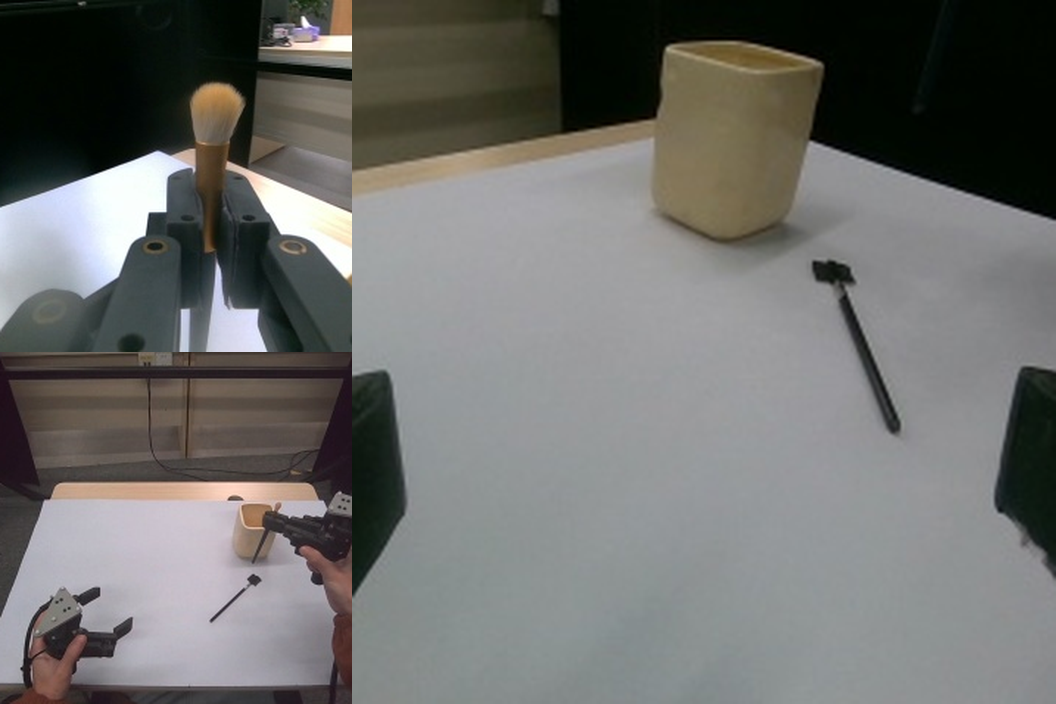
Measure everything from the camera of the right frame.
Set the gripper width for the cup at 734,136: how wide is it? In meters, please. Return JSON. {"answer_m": 0.097}
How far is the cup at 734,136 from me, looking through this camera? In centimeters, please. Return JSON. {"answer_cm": 38.2}
